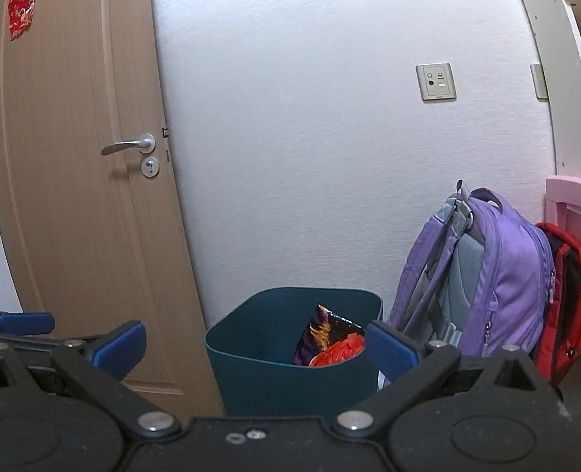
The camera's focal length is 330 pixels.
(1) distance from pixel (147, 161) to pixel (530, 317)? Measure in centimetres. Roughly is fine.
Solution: About 89 centimeters.
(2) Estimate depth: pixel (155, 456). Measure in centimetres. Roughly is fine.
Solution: About 4 centimeters.
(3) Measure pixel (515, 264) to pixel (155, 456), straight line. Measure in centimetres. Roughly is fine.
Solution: About 50 centimeters.
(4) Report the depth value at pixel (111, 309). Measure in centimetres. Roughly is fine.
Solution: About 90 centimeters.
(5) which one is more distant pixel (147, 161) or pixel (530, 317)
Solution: Pixel (147, 161).
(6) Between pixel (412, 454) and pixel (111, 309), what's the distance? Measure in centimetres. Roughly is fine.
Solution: About 104 centimeters.
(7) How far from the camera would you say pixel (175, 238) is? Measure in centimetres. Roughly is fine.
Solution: About 83 centimeters.
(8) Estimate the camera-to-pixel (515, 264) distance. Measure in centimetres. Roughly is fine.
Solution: About 40 centimeters.
